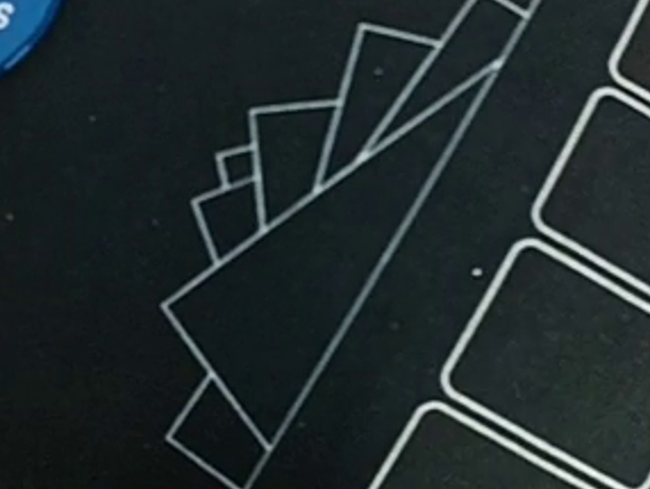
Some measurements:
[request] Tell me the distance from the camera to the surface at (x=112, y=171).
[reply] 15.3 centimeters
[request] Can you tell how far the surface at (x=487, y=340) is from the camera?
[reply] 13.9 centimeters
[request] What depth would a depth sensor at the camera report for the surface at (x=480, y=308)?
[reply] 14.1 centimeters
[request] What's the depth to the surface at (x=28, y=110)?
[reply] 15.8 centimeters
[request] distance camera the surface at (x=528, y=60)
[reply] 14.8 centimeters
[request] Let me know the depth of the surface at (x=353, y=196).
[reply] 14.7 centimeters
